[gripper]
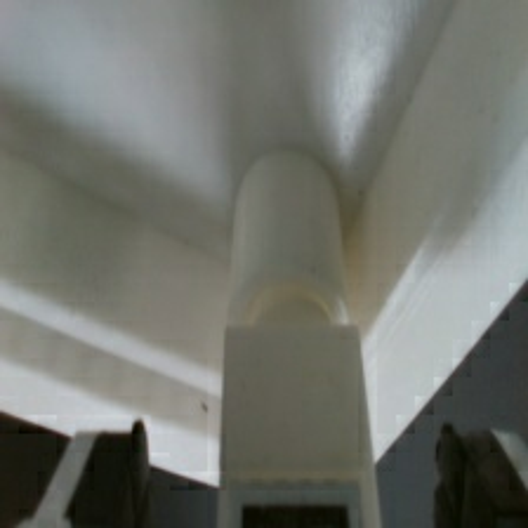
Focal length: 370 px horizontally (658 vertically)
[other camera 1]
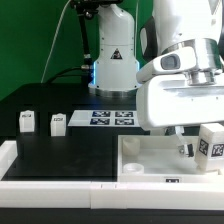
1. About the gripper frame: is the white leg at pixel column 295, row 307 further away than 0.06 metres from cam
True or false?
true
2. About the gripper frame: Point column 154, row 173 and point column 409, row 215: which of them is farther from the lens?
point column 154, row 173
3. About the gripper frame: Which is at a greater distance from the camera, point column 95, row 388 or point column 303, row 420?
point column 95, row 388
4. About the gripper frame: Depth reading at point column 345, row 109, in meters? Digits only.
0.10
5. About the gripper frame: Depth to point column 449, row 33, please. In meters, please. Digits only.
0.09
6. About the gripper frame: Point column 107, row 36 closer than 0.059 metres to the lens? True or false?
false
